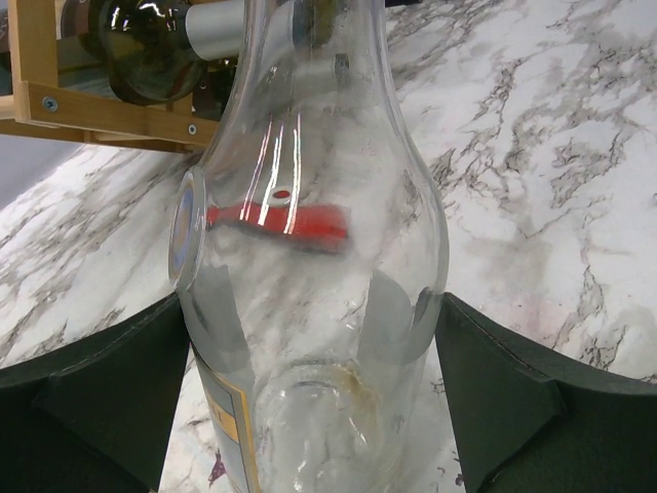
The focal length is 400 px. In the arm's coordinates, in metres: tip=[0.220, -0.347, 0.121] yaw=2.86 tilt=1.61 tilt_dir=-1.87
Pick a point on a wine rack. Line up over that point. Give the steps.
Wine rack: at (42, 110)
Where the gripper would land: (373, 408)
Error right in the image ≈ -0.141 m
Error up in the image ≈ 0.117 m
Image right, in the arm's axes = (cos(yaw), sin(yaw)) = (cos(2.86), sin(2.86)) = (-0.961, 0.278)
Image up, in the arm's axes = (-sin(yaw), cos(yaw)) = (-0.278, -0.961)
Move = error right × image right + error up × image up = -0.141 × (-0.961, 0.278) + 0.117 × (-0.278, -0.961) = (0.103, -0.152) m
New position = tip + move = (0.220, -0.347) + (0.103, -0.152) = (0.323, -0.499) m
Distance to move = √(0.103² + (-0.152)²) = 0.184 m
Already lined up (within 0.02 m)? 0.184 ≥ 0.02, so no
